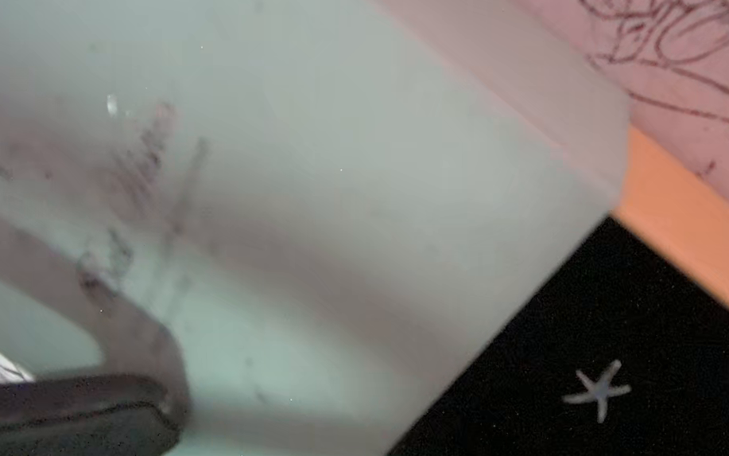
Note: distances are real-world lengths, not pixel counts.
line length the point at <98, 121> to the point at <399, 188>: 41 mm
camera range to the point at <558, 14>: 77 mm
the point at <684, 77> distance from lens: 72 mm
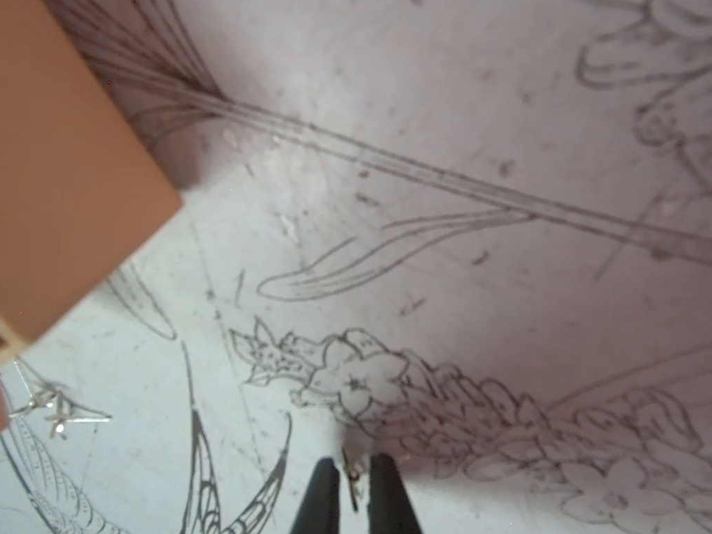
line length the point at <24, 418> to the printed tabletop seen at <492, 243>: 132 mm
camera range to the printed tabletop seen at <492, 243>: 69 mm
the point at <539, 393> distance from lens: 83 mm
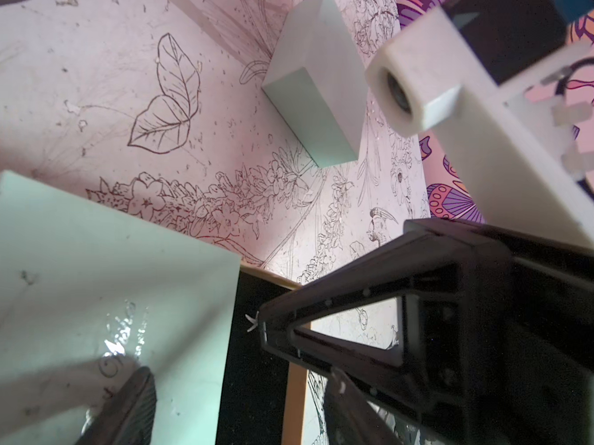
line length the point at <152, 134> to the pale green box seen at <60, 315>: 92 mm
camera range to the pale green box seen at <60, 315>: 71 mm
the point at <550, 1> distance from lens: 103 mm
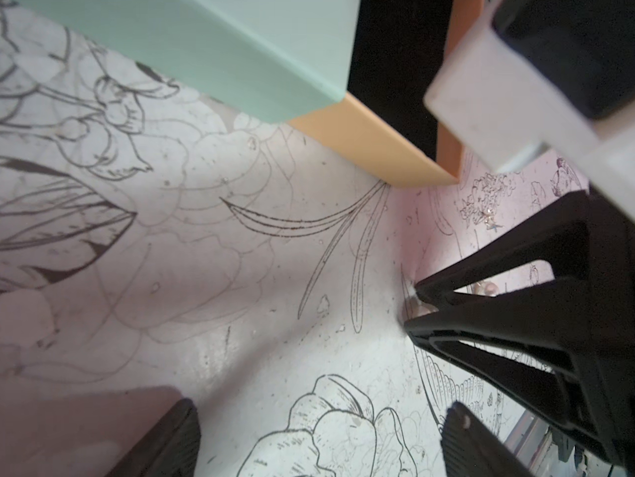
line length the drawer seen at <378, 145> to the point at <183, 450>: 102 mm
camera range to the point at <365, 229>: 146 mm
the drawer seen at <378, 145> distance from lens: 115 mm
